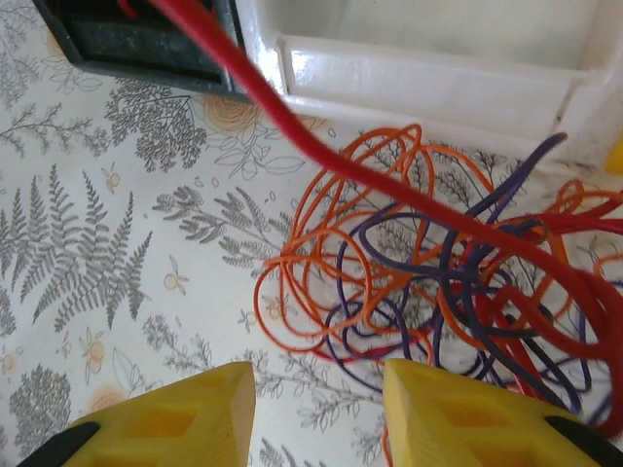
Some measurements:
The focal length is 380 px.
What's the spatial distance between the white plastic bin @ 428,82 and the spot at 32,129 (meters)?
0.265
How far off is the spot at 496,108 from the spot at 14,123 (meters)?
0.306
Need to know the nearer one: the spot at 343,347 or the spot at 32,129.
spot at 343,347
